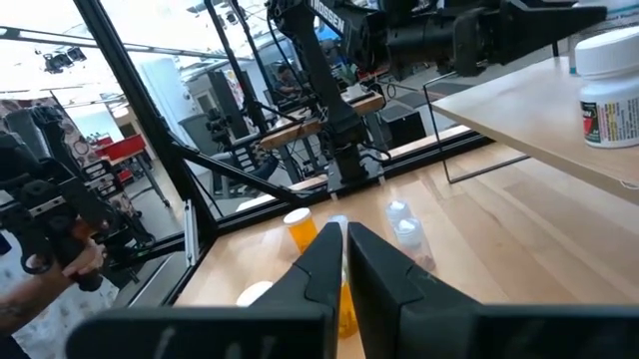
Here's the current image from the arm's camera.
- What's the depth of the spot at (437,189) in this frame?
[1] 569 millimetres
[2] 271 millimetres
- [1]
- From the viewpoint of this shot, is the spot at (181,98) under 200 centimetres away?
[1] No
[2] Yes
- [1]
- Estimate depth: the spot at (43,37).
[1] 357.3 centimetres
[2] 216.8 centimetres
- [1]
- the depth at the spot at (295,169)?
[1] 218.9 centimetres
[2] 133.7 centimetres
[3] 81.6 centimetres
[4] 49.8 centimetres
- [1]
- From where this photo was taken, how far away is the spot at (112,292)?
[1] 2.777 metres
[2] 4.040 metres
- [1]
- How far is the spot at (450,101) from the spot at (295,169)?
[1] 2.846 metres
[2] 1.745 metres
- [2]
